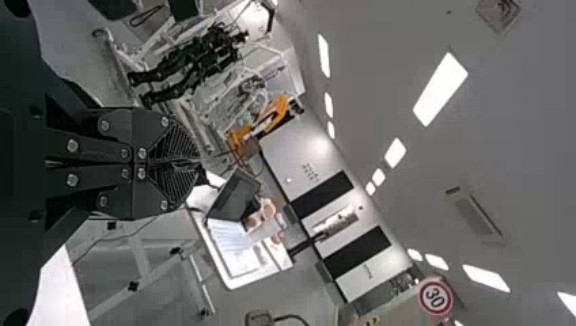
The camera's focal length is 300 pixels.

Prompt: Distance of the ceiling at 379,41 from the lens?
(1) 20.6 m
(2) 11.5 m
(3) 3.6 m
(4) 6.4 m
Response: 3

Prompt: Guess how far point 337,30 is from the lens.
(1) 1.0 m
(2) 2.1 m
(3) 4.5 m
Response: 3

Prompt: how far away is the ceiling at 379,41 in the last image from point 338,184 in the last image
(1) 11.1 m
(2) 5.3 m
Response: 2

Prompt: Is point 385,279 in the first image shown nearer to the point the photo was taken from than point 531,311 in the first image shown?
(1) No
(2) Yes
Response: 1

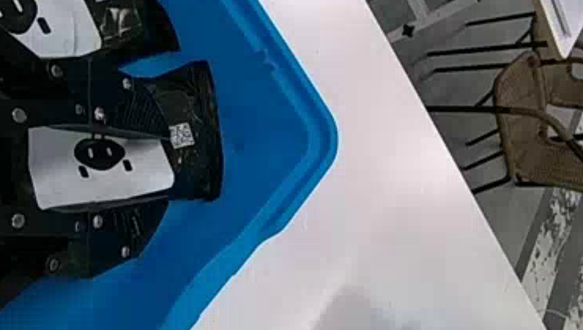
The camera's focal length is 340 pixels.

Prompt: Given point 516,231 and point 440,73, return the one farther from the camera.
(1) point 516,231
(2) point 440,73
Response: 1

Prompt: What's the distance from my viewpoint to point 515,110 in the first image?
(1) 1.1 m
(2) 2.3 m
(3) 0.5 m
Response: 2

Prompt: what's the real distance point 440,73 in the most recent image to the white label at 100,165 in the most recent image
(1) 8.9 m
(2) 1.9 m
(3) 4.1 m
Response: 2

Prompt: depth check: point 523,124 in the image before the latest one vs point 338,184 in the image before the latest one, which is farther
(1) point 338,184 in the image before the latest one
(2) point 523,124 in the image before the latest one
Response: 1

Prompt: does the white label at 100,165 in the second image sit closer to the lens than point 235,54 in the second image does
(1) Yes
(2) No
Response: 1

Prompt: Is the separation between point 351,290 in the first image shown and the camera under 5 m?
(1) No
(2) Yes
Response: 1

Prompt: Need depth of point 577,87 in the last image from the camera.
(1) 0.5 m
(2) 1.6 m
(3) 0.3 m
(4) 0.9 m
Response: 2

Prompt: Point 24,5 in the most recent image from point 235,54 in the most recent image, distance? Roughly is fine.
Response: 0.1 m

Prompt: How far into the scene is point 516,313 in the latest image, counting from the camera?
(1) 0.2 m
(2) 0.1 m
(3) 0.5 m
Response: 3

